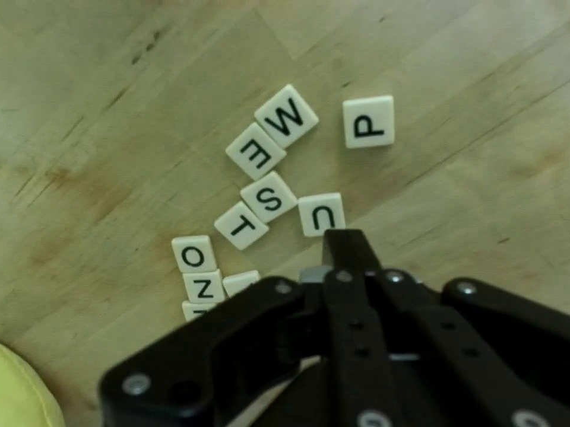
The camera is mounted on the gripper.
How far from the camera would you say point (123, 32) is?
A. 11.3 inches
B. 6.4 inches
B
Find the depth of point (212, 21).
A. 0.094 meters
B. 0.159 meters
B
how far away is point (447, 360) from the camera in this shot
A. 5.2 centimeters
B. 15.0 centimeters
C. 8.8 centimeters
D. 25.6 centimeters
C
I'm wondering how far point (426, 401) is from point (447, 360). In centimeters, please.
0.9 centimeters
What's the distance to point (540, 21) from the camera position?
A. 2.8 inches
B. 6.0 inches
B
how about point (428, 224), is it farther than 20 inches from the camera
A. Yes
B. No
B
